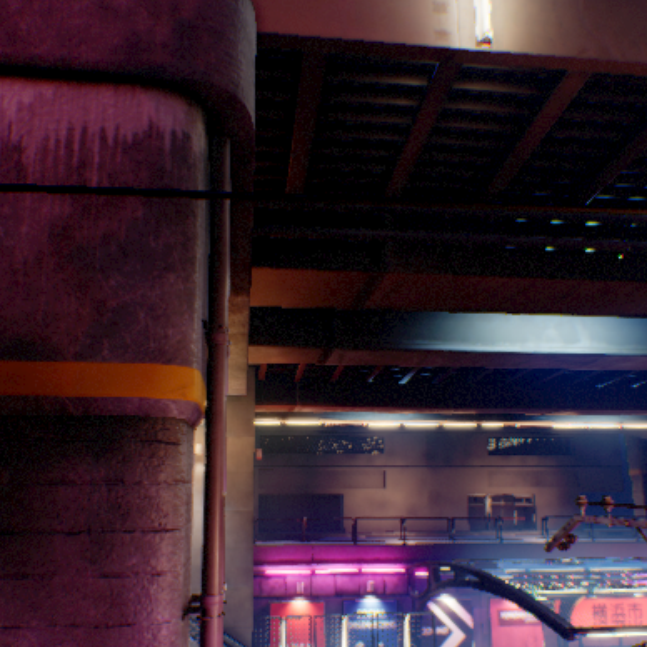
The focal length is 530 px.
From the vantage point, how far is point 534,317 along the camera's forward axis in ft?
53.9

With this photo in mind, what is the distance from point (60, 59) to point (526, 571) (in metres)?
20.6

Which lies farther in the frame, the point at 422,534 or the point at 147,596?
the point at 422,534

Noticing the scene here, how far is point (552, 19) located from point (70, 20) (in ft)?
19.2

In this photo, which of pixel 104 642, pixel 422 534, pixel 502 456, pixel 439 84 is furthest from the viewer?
pixel 502 456

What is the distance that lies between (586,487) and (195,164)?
2089 inches

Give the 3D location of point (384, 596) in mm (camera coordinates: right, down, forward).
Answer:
(2959, 13242, 24306)

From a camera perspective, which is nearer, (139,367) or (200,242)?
(139,367)

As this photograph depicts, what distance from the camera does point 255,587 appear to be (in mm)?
23524

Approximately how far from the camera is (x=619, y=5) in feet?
25.9

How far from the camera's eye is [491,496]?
4758 cm

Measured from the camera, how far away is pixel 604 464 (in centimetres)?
4987

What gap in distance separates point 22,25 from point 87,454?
4.24m

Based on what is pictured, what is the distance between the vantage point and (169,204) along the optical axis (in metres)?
5.37

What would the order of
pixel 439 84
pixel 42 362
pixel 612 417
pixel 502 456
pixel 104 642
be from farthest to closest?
1. pixel 502 456
2. pixel 612 417
3. pixel 439 84
4. pixel 42 362
5. pixel 104 642

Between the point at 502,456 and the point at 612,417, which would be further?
the point at 502,456

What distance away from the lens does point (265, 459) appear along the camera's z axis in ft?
149

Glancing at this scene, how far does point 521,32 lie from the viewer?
24.8ft

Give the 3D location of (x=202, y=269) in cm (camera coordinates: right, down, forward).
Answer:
(-124, -51, 552)

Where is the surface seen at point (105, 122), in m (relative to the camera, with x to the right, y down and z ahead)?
(-2.15, -1.92, 5.49)

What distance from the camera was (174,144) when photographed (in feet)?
18.3

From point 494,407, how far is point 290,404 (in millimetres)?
10370

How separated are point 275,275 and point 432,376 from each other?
717 inches
